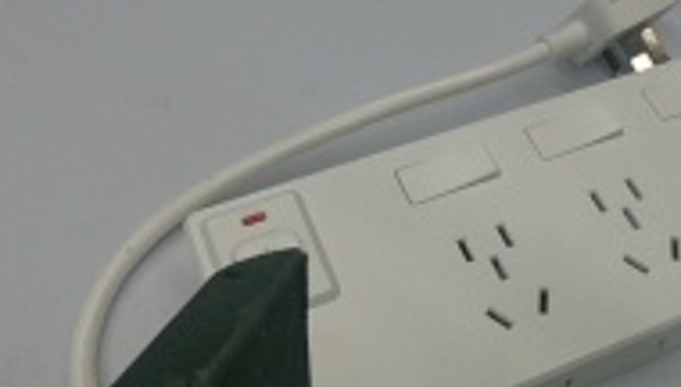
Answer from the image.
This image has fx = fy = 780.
The power strip located at [578, 245] lies at roughly 216 millimeters from the camera.
Between point [327, 66] and point [449, 277], the one that comes first in depth is point [449, 277].
Point [460, 270] lies at roughly 214 millimeters from the camera.
Along the camera's viewing axis, point [431, 378] is 196 millimeters out.
Seen from the camera, point [442, 270] lies at a depth of 214 millimeters.
